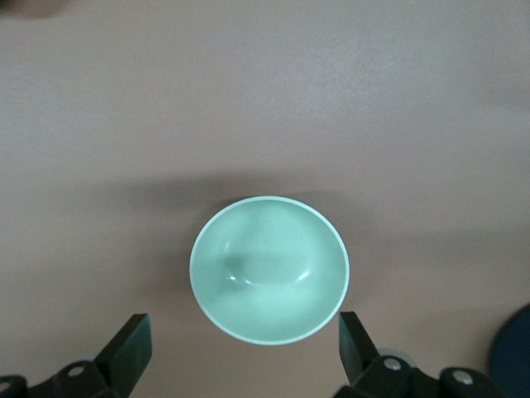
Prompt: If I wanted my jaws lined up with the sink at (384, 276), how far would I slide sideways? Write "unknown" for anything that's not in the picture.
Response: unknown

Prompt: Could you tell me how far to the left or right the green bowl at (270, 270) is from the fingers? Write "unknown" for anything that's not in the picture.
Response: Right: 0.6 inches

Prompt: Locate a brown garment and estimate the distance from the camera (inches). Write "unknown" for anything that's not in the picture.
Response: unknown

